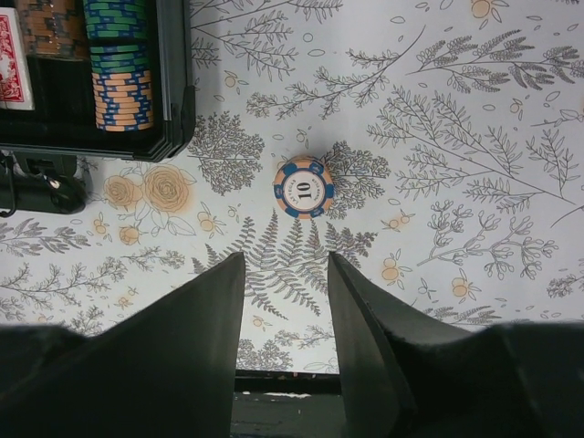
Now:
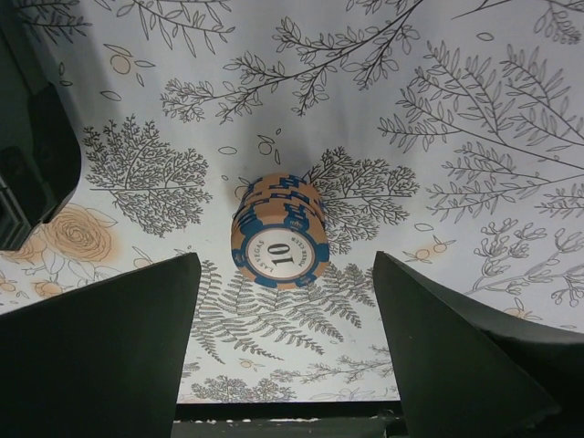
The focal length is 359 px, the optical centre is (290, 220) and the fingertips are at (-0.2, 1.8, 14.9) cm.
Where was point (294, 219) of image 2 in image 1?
[315, 166]
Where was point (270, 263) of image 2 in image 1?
[297, 197]
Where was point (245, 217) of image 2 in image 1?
[286, 165]
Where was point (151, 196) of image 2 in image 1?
[224, 164]
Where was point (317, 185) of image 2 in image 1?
[328, 165]
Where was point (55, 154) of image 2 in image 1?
[187, 119]
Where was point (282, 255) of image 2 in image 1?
[305, 192]
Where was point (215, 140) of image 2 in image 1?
[272, 130]
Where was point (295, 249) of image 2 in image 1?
[313, 187]
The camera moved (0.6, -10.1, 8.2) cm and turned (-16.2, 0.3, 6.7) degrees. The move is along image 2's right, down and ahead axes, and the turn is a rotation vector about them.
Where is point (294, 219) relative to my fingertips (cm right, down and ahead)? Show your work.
Match in image 1: (315, 166)
Lens distortion: small
With the camera's turn undone = (315, 166) rotated by (16.2, -0.3, -6.7) degrees = (302, 52)
Parallax in y = 52 - 219 = -167 px
Pixels from centre = 52 - 220 = -168 px
Depth = (focal length * move down - pixels from centre * move ahead) / parallax = (359 * (-10.1) - (-168) * 8.2) / (-167) = (-3625.9 - (-1377.6)) / (-167) = -2248.3 / (-167) = 13.5 cm
Right of the camera = (x - centre x) * depth / focal length = (294 - 290) * 13.5 / 359 = 0.2 cm
Down from the camera = (y - centre y) * depth / focal length = (219 - 220) * 13.5 / 359 = 0.0 cm
From the fingertips = (right, down, depth) - fingertips = (0.2, 0.0, 13.5) - (-0.2, 1.8, 14.9) = (0.4, -1.8, -1.4) cm
Between the fingers? no
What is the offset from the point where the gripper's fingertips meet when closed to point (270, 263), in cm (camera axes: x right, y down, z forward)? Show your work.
Match in image 1: (297, 197)
Lens distortion: small
With the camera's turn undone = (297, 197) rotated by (16.2, -0.3, -6.7) degrees = (286, 90)
Parallax in y = 90 - 263 = -173 px
Pixels from centre = 90 - 220 = -130 px
Depth = (focal length * move down - pixels from centre * move ahead) / parallax = (359 * (-10.1) - (-130) * 8.2) / (-173) = (-3625.9 - (-1066)) / (-173) = -2559.9 / (-173) = 14.8 cm
Right of the camera = (x - centre x) * depth / focal length = (270 - 290) * 14.8 / 359 = -0.8 cm
Down from the camera = (y - centre y) * depth / focal length = (263 - 220) * 14.8 / 359 = 1.8 cm
From the fingertips = (right, down, depth) - fingertips = (-0.8, 1.8, 14.8) - (-0.2, 1.8, 14.9) = (-0.6, 0.0, -0.1) cm
Between the fingers? yes
